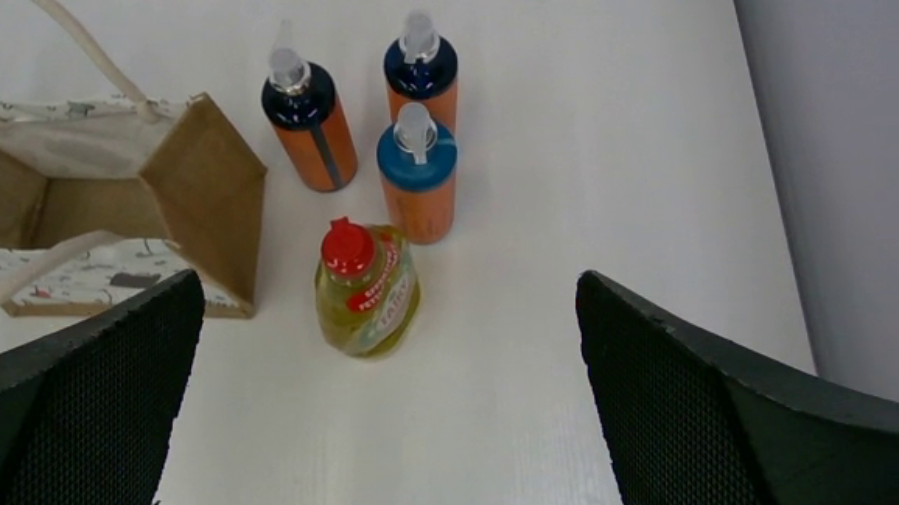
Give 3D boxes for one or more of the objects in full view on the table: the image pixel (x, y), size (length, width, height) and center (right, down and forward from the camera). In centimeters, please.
- bottle with red cap: [367, 288]; [7.5, 4.5, 20.1]; [-5.2, 3.5, 41.8] cm
- orange bottle: [300, 100]; [5.2, 5.0, 17.6]; [-10.6, -9.6, 46.8] cm

